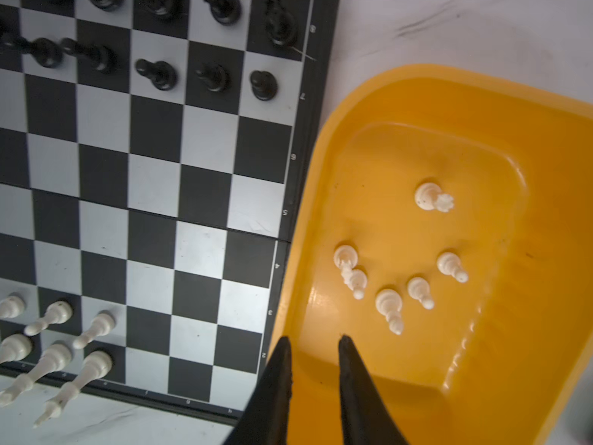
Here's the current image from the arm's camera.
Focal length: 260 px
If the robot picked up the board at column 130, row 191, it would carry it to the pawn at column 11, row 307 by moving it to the left in the frame.
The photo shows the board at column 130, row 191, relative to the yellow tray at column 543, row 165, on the left.
